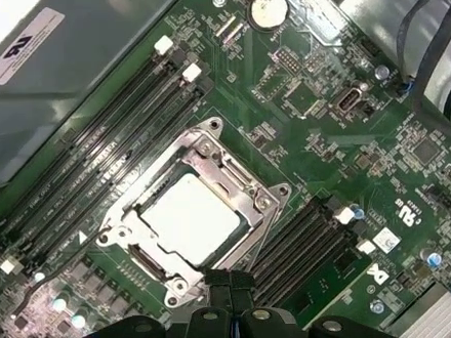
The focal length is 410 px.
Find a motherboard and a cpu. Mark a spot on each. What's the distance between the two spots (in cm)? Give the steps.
Motherboard: at (309, 86), depth ~ 23.6 cm
Cpu: at (187, 217), depth ~ 23.5 cm
Gap across the image ~ 10.4 cm
Depth gap = 23.6 - 23.5 = 0.1 cm
Total distance = sqrt(gap across the image**2 + depth gap**2) = sqrt(10.4**2 + 0.1**2) = 10.4 cm
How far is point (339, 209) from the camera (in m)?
0.227
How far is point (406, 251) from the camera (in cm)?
24.6
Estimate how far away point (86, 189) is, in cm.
24.0
